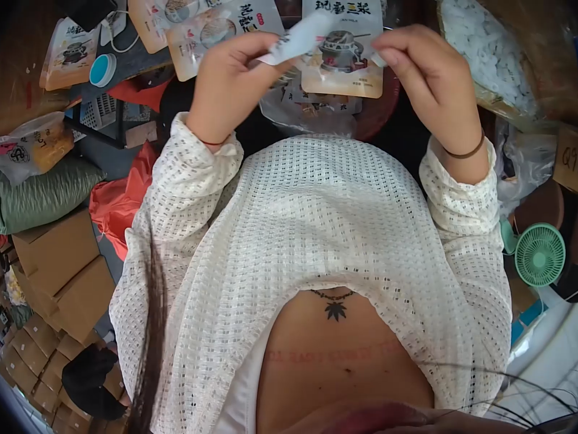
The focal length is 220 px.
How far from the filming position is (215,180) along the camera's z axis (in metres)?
0.252

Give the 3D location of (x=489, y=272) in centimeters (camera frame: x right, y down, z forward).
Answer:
(25.4, 7.1, 19.1)

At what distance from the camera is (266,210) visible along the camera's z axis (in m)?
0.280

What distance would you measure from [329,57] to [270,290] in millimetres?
262

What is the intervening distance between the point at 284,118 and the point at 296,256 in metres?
0.341

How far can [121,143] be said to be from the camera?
33.85 inches

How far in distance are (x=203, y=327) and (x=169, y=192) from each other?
0.152 metres

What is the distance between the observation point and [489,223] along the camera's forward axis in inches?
8.61

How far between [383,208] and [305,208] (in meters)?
0.103

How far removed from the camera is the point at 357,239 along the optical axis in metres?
0.211

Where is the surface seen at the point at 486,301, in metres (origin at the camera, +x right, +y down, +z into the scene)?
(0.226, 0.097, 0.166)

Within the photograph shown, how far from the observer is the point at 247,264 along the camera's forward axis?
215mm

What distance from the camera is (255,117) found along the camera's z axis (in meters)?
0.428

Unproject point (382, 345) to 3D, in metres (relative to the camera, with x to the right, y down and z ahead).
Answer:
(0.085, 0.118, 0.169)

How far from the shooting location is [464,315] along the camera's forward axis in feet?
0.521

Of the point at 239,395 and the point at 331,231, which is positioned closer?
the point at 239,395

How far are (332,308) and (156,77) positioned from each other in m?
0.761

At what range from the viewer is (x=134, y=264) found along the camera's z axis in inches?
8.86

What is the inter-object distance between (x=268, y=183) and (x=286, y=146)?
0.241 ft
